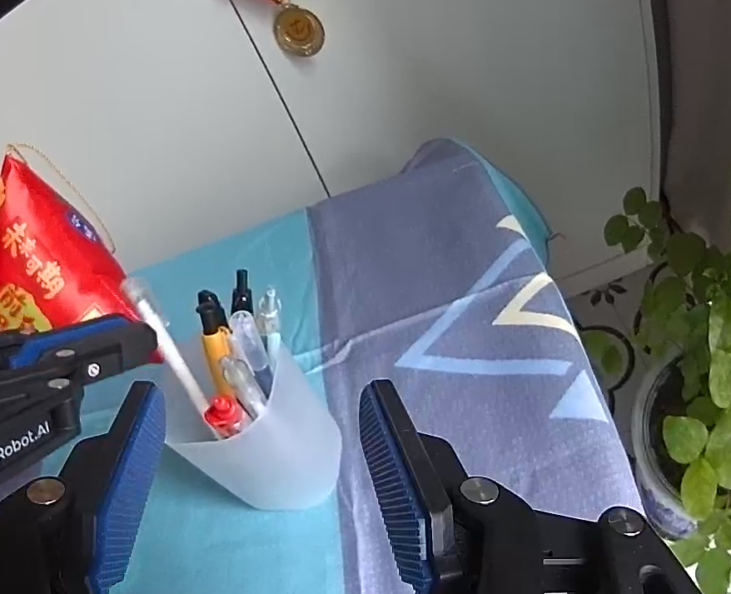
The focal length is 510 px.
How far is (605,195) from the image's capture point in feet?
2.53

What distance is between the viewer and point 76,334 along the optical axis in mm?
182

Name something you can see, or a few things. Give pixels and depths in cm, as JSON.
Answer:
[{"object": "red-capped pen", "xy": [219, 411], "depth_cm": 18.3}, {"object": "translucent white cup", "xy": [269, 465], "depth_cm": 23.1}, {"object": "yellow-and-black pen", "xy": [215, 341], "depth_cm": 22.2}]

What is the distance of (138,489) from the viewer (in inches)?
3.46

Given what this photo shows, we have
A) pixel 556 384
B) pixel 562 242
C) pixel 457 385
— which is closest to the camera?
pixel 556 384

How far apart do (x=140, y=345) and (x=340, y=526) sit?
149 mm

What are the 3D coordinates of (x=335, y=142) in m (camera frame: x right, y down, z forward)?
(-0.035, -0.201, 0.647)

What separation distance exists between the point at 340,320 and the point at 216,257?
169 mm

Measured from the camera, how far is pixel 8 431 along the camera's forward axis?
107 millimetres

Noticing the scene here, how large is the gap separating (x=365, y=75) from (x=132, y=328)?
494 mm

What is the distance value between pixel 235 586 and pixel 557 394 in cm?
20.6

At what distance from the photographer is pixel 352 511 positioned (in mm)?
265

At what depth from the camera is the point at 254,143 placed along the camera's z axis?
0.63 metres

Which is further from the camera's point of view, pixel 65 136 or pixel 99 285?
pixel 65 136

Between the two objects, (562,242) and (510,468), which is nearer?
(510,468)

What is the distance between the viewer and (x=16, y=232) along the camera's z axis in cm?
32.5

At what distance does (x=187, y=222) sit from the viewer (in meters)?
0.70

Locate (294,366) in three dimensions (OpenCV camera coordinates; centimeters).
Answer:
(-3.4, 3.4, 24.5)
